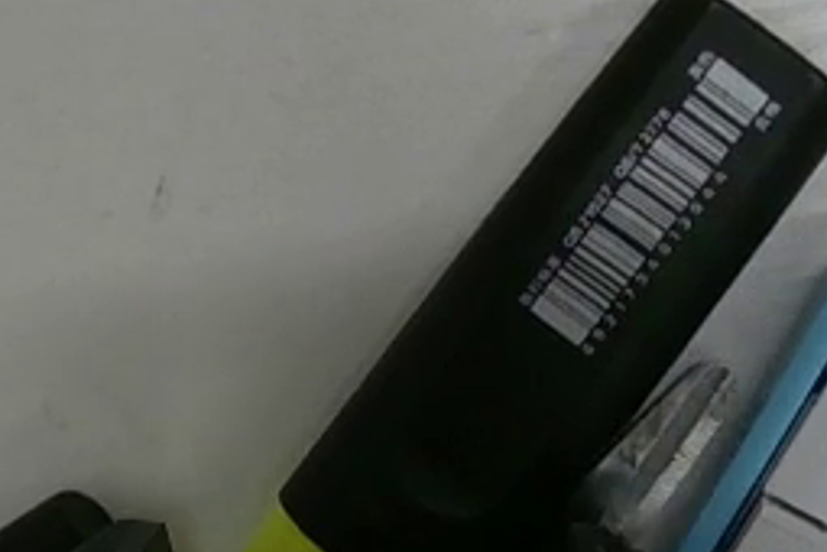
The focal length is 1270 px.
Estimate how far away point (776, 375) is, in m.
0.144
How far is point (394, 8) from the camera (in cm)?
14.4
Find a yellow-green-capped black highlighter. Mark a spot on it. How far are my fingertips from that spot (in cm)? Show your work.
Where the fingertips would meet: at (361, 550), depth ≈ 14.9 cm
Yellow-green-capped black highlighter: at (442, 475), depth ≈ 14.0 cm
Forward = object depth - fingertip depth = 14.0 - 14.9 = -0.9 cm
Right of the fingertips ≈ 0.9 cm
Down from the fingertips ≈ -0.9 cm
Total distance = √(forward² + right² + down²) = √((-0.9)² + 0.9² + (-0.9)²) = 1.6 cm
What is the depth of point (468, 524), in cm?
14.0
